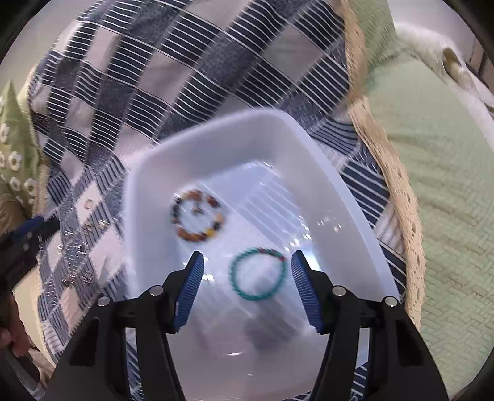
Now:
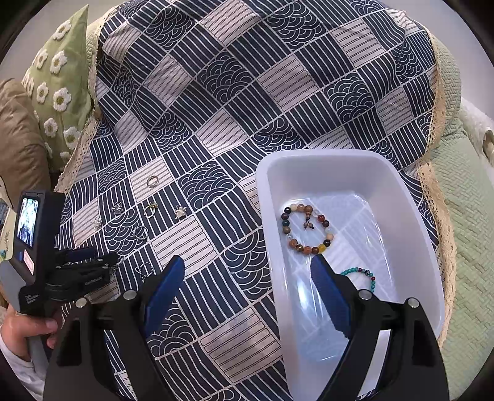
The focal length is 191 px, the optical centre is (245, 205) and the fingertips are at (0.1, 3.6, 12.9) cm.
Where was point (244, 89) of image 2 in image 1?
[131, 100]
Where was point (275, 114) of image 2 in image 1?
[164, 110]
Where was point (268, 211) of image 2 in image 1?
[130, 211]
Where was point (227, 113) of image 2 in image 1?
[128, 126]
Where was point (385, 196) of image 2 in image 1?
[289, 154]
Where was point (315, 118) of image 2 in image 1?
[199, 99]
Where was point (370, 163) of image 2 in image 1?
[259, 123]
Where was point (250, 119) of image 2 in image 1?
[147, 123]
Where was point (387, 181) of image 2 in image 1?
[284, 136]
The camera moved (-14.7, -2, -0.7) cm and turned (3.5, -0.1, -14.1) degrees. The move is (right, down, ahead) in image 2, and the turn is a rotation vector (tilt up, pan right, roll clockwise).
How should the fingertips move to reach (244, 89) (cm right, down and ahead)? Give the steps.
In image 1: (131, 100)
Lens distortion: too large to triangulate
Estimated depth ≈ 27.0 cm
Right of the camera ≈ -0.2 cm
Down from the camera ≈ -19.0 cm
Offset = (right, down, depth) − fingertips = (-0.2, -19.0, 27.0) − (0.1, 3.6, 12.9) = (-0.3, -22.6, 14.1) cm
Between the fingers? no
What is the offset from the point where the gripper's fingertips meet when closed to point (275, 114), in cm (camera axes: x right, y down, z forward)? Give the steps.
In image 1: (164, 110)
Lens distortion: too large to triangulate
Estimated depth ≈ 29.3 cm
Right of the camera ≈ 5.1 cm
Down from the camera ≈ -15.3 cm
Offset = (right, down, depth) − fingertips = (5.1, -15.3, 29.3) − (0.1, 3.6, 12.9) = (5.0, -18.9, 16.4) cm
Between the fingers? no
